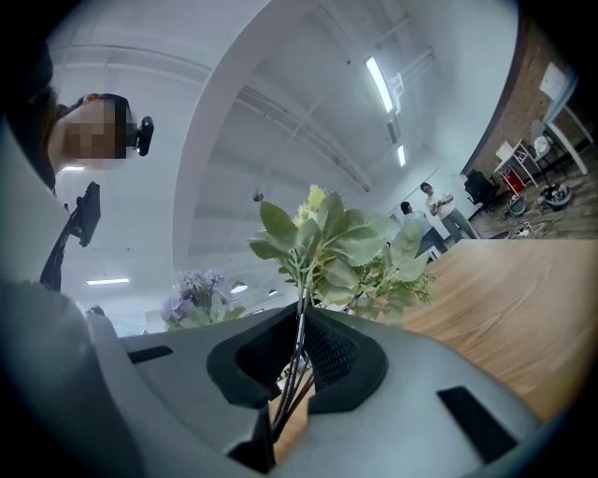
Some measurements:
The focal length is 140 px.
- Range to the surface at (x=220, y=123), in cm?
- 70.8 cm or so.
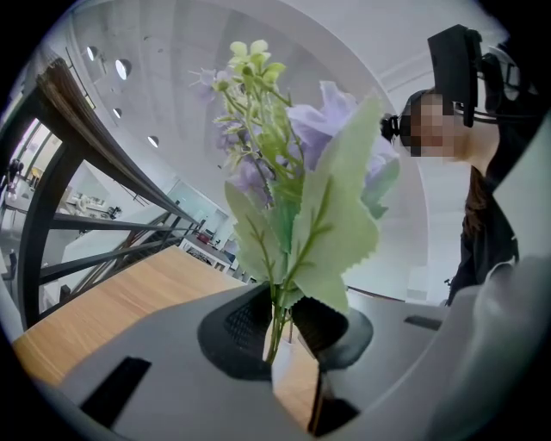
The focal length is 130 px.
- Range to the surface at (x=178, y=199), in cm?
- 521.0 cm or so.
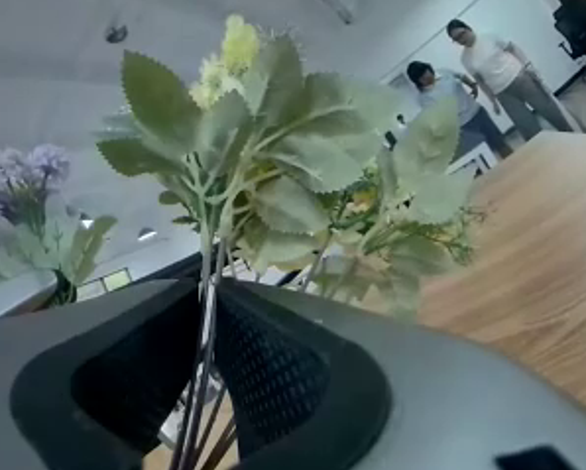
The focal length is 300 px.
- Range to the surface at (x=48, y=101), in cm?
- 244.1 cm or so.
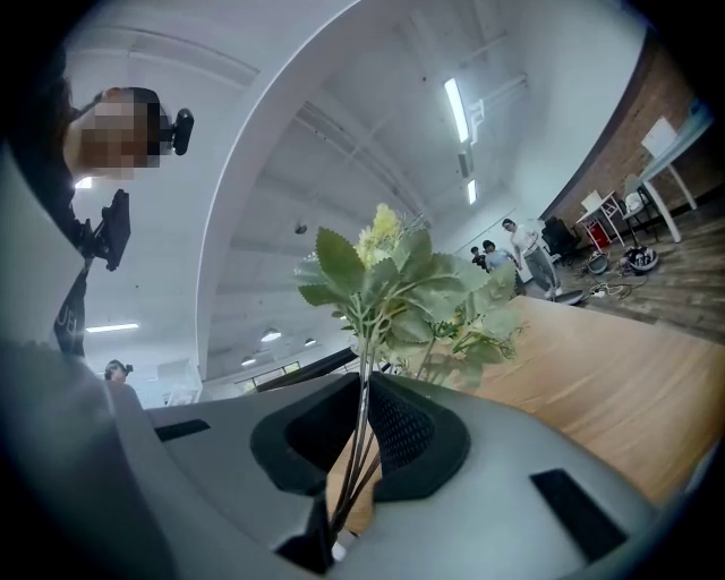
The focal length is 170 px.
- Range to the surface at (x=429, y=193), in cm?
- 392.1 cm or so.
